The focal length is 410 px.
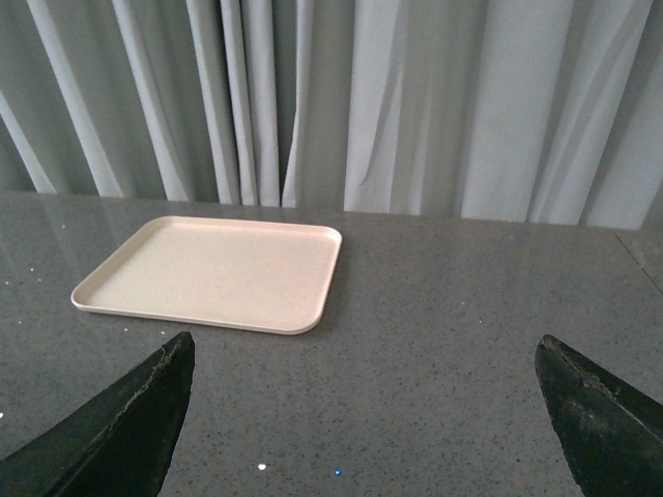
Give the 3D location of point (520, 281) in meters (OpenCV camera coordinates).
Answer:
(0.240, 0.035, 0.523)

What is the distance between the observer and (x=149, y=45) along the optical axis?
593 millimetres

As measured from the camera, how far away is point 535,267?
21.70 inches

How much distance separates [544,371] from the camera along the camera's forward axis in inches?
3.77

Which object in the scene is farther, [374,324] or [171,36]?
[171,36]

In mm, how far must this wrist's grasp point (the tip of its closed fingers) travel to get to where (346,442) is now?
272

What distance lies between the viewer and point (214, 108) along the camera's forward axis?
2.029 ft

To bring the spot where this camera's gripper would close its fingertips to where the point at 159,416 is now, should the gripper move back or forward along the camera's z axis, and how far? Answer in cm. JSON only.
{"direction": "back", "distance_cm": 1.9}

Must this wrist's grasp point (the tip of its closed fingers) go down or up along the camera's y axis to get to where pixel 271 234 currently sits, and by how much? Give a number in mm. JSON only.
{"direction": "up", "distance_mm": 51}

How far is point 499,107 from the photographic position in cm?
55.1

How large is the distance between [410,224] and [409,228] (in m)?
0.013

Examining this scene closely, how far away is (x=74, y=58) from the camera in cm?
61.7

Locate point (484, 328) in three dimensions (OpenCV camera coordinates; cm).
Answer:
(16.6, 8.2, 44.9)

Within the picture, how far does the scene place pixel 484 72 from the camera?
0.539 m

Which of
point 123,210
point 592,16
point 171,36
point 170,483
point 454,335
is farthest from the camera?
point 123,210

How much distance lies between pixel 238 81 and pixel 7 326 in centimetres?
42.3

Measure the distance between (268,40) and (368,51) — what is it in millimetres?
139

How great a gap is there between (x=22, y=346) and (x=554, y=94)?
0.694 metres

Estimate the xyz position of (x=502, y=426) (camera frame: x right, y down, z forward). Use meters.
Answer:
(0.146, 0.147, 0.349)

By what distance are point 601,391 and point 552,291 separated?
1.577ft

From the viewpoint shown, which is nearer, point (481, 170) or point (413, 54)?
point (413, 54)

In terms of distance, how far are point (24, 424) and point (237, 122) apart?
1.504 feet

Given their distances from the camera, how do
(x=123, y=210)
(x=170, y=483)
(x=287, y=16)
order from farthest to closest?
(x=123, y=210), (x=287, y=16), (x=170, y=483)

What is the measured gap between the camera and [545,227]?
25.44 inches

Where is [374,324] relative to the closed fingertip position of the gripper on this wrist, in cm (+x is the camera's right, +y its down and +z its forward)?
(3.9, 5.6, 35.6)

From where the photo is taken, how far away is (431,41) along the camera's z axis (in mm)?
523

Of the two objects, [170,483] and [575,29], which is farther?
[575,29]
